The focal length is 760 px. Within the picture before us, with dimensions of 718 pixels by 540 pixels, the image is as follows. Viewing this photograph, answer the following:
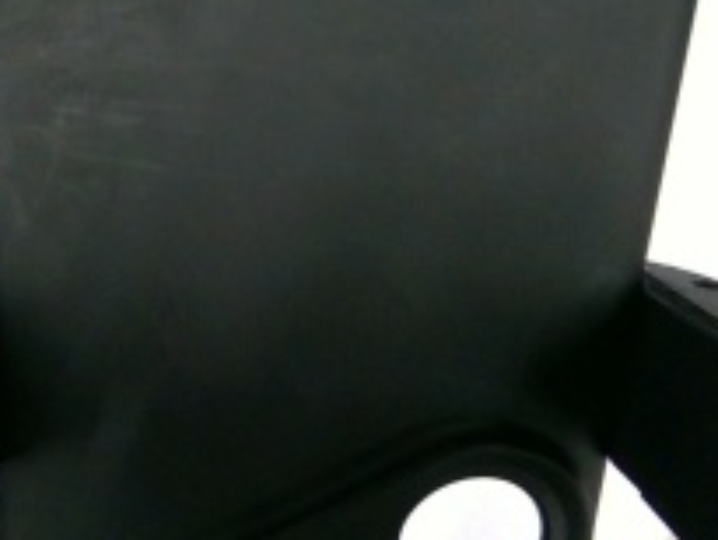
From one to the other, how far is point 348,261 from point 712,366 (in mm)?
38

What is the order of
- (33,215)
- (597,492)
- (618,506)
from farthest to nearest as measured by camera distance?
(618,506) → (597,492) → (33,215)

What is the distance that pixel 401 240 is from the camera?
3.22 inches

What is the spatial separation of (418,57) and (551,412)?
43 mm

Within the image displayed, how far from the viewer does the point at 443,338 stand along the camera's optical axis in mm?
86

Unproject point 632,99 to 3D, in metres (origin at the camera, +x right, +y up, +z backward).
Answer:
(0.028, 0.017, -0.084)

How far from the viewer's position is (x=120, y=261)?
7.7 centimetres

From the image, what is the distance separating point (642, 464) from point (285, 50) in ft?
0.20

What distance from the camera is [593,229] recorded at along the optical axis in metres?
0.09

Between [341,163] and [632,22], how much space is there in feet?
0.11

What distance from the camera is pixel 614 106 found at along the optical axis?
0.274ft

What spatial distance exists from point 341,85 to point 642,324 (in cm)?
4.4

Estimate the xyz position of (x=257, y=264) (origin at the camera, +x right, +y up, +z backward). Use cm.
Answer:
(-1.1, 0.1, -7.9)

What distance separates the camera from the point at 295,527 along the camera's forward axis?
0.09 metres

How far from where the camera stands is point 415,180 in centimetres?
8.0

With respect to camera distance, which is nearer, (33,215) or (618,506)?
(33,215)

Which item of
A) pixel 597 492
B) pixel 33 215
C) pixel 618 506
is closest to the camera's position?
pixel 33 215

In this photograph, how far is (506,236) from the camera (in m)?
0.08

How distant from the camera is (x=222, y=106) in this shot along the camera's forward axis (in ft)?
0.25

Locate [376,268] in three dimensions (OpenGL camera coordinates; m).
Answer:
(0.002, 0.000, -0.082)

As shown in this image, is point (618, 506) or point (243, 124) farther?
point (618, 506)

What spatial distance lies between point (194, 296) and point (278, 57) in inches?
1.01

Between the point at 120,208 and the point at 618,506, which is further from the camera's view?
the point at 618,506
